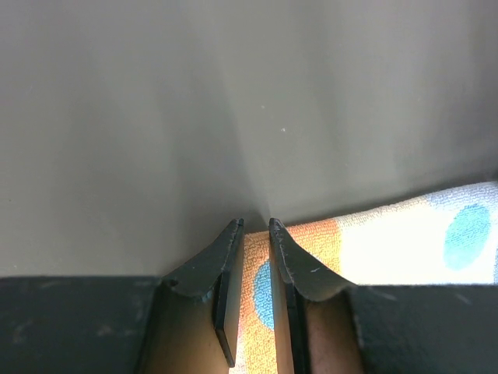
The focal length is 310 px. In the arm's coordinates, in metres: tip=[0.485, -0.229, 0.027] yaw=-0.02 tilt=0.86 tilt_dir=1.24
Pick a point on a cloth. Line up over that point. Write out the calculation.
Cloth: at (436, 238)
Spot straight below the gripper: (251, 225)
Offset right in the picture ≈ 0.118 m
Offset up in the picture ≈ -0.015 m
Picture right, in the arm's axes = (cos(yaw), sin(yaw)) = (cos(-0.02), sin(-0.02)) = (1.000, -0.020)
Picture up, in the arm's axes = (-sin(yaw), cos(yaw)) = (0.020, 1.000)
Move = offset right × picture right + offset up × picture up = 0.118 × (1.000, -0.020) + (-0.015) × (0.020, 1.000) = (0.118, -0.017) m
Target = tip + move = (0.485, -0.229) + (0.118, -0.017) = (0.603, -0.246) m
Distance to move = √(0.118² + (-0.017)²) = 0.119 m
Lined up to begin with (within 0.02 m)? 0.119 ≥ 0.02, so no
